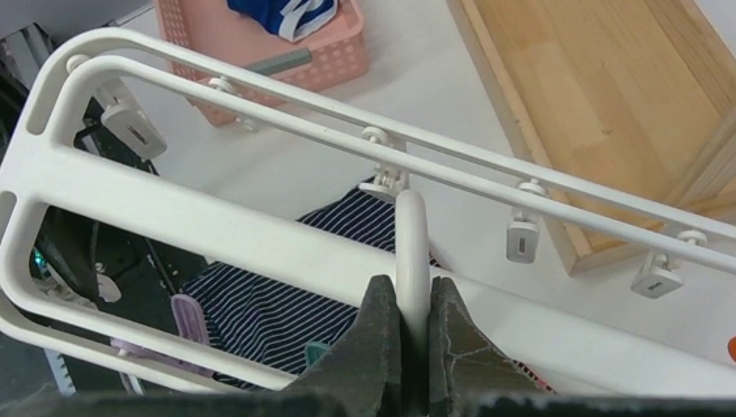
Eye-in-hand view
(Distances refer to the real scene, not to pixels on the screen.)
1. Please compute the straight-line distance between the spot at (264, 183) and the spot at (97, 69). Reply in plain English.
As the crow flies, the spot at (264, 183) to the spot at (97, 69) is 381 mm.
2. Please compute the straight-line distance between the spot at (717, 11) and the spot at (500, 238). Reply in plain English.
As the crow flies, the spot at (717, 11) to the spot at (500, 238) is 394 mm.
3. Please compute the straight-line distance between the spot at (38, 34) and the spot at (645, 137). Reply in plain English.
As the crow flies, the spot at (38, 34) to the spot at (645, 137) is 772 mm.
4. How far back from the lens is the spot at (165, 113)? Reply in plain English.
In camera coordinates, the spot at (165, 113) has a depth of 697 mm.
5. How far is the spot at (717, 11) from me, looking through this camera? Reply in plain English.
The spot at (717, 11) has a depth from the camera of 634 mm.
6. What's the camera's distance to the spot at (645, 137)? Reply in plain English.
The estimated depth of the spot at (645, 137) from the camera is 571 mm.
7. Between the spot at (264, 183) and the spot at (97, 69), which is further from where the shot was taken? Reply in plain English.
Between the spot at (97, 69) and the spot at (264, 183), the greater distance from the camera belongs to the spot at (264, 183).
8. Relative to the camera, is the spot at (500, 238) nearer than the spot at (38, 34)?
Yep
